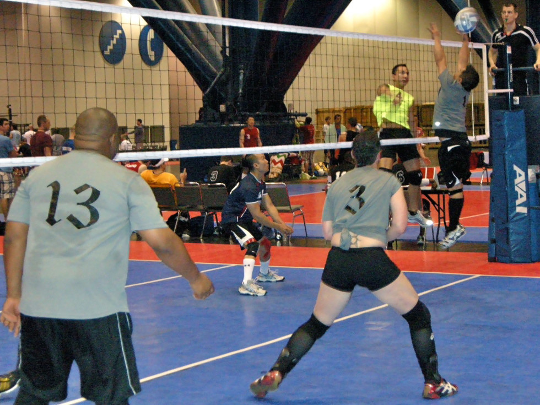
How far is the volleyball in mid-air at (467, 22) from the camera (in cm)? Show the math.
Edges: (466, 7), (466, 34)
Actual size ~ 26.2 cm
Apparent size = 34 - 7 = 27 px
Focal length ~ 770 px
Depth = focal length * actual size / apparent size = 770 * 26.2 / 27 = 747.2 cm
